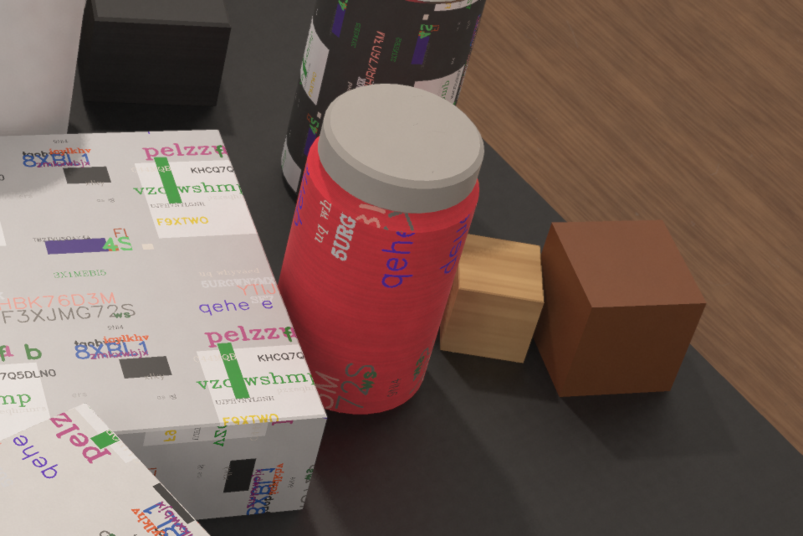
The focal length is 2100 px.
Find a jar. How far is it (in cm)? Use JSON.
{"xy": [379, 241], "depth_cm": 73.5}
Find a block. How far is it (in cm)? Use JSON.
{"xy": [615, 307], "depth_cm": 80.3}
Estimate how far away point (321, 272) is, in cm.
75.4
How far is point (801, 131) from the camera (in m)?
2.278
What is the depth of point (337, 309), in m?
0.759
